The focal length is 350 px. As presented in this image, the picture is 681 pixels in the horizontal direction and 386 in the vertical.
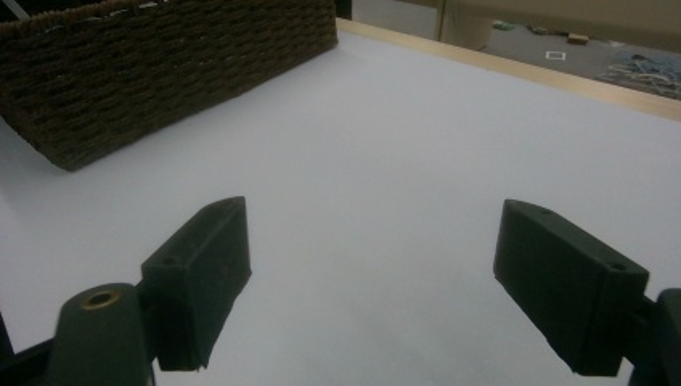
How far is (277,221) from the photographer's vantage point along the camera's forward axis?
261 mm

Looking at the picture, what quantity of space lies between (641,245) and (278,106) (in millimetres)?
335

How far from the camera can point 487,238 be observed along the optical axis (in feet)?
0.778

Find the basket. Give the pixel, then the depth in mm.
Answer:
(161, 73), 338 mm

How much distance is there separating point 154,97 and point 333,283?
0.265m

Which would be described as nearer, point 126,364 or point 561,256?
point 126,364

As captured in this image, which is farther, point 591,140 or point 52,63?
point 591,140

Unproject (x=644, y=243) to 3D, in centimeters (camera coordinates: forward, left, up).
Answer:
(22.8, -20.1, -3.2)

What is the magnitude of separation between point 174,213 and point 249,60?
0.214 metres

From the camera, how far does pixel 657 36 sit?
118.9 centimetres

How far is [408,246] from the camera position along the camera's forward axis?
23.7 centimetres

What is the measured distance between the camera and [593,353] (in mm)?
71

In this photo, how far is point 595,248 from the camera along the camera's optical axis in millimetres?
72

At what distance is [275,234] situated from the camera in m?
0.251

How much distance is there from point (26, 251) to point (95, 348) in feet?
0.912

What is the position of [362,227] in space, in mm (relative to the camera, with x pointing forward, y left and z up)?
(252, -17, -24)

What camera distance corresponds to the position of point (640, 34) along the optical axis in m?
1.221

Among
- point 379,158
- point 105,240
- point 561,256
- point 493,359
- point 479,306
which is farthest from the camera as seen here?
point 379,158
